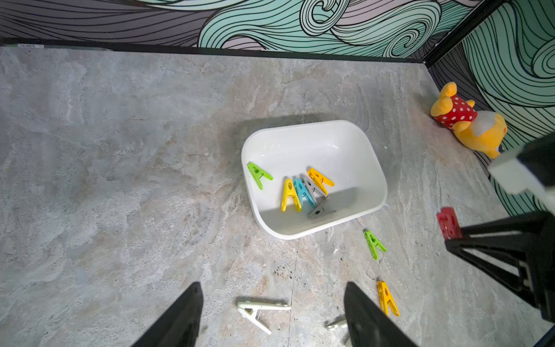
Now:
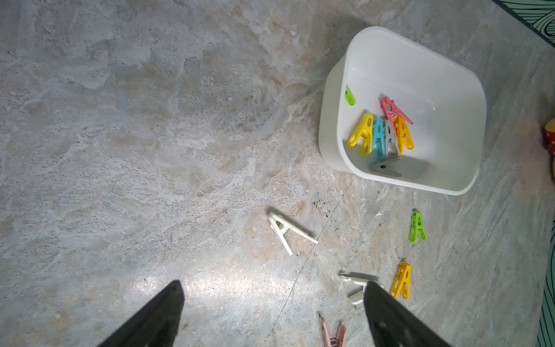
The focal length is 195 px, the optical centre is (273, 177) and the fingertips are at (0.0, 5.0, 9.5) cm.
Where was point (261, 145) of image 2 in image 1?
[210, 248]
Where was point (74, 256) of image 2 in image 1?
out of view
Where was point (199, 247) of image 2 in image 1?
out of view
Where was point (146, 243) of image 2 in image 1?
out of view
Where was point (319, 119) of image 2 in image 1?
[249, 203]
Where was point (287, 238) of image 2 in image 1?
[263, 318]
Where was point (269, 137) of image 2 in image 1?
[214, 238]
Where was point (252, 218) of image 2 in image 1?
[223, 317]
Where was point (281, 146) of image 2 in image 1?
[227, 240]
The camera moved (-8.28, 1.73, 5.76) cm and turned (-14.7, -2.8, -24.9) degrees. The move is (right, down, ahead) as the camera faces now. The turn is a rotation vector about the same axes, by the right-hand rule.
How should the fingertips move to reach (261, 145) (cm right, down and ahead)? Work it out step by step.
In image 1: (210, 248)
Lens distortion: small
Corrected for the turn = (210, 248) rotated by (14.7, 2.8, 24.9) degrees = (210, 167)
Shift in x = 210 − 261 = -51 px
Pixels from centre = 210 − 273 = -63 px
Depth = (focal length × move right − pixels from centre × move ahead) ÷ shift = (195 × (-8.28) − (-63) × 5.76) ÷ (-51) = (-1614.6 − (-362.88)) ÷ (-51) = -1251.72 ÷ (-51) = 24.5 cm
Right of the camera ≈ -1.6 cm
Down from the camera ≈ -3.7 cm
From the fingertips = (right, down, depth) − fingertips = (-1.6, -3.7, 24.5) − (0.0, 5.0, 9.5) = (-1.6, -8.7, 15.0) cm
Between the fingers? no
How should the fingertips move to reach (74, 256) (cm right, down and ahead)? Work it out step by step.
In image 1: out of view, so can't triangulate
Estimated depth ≈ 19.7 cm
Right of the camera ≈ -20.3 cm
Down from the camera ≈ 7.5 cm
From the fingertips = (right, down, depth) − fingertips = (-20.3, 7.5, 19.7) − (0.0, 5.0, 9.5) = (-20.3, 2.5, 10.2) cm
Between the fingers? no
